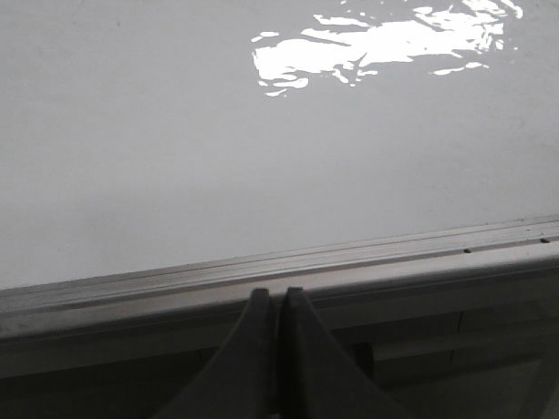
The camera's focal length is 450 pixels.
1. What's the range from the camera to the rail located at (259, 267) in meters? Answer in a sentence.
Measured from the camera, the rail located at (259, 267) is 0.182 metres away.
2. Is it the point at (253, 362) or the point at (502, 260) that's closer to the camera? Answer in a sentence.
When the point at (253, 362) and the point at (502, 260) are compared by distance to the camera, the closer is the point at (253, 362).
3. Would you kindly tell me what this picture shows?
It shows a smooth whitish surface with a bright reflection on it, edged by a metallic strip, with a dark area below and the dark tips of a gripper at the bottom.
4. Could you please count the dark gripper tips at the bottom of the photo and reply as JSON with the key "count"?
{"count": 2}
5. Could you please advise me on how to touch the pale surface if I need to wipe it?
Gently, with a soft cloth.
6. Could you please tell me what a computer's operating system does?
It manages the computer's hardware and lets other programs run.
